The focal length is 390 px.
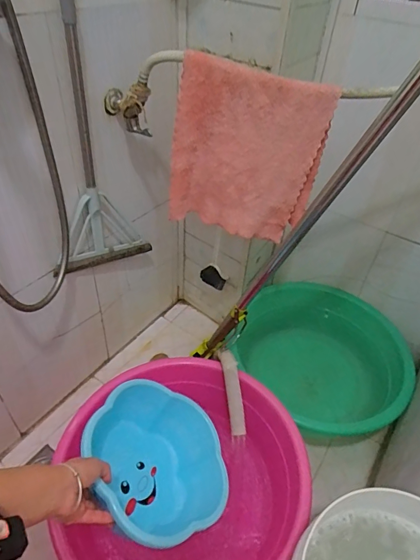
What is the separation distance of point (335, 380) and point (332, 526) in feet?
1.734

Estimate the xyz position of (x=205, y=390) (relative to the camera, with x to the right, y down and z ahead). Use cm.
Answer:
(-1.1, 27.1, 94.3)

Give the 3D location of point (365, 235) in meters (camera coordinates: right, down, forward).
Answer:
(0.428, -0.124, 1.062)

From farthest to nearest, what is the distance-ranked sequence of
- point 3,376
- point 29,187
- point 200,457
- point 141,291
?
point 141,291, point 3,376, point 200,457, point 29,187

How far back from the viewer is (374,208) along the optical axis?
102.1 centimetres

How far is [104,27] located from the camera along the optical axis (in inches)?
28.73

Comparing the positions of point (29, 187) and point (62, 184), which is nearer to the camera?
point (29, 187)

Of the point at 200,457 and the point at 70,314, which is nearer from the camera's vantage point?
the point at 200,457

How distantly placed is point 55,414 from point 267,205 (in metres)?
0.792

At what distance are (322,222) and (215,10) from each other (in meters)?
0.594

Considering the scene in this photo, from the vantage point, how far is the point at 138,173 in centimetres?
94.9

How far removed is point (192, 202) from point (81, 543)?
2.300 ft

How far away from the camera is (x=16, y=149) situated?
0.641 metres

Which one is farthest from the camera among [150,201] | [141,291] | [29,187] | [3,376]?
[141,291]

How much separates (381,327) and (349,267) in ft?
0.627

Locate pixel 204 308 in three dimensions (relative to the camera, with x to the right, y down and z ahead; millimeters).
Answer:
(-19, 97, 1301)

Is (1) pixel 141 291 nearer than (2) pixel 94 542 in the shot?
No

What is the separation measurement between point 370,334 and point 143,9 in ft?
3.188

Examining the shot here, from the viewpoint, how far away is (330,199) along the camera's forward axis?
1.946 ft

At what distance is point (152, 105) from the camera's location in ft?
2.605

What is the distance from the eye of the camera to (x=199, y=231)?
3.847ft

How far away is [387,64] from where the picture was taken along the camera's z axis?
839mm

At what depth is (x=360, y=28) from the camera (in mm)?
824
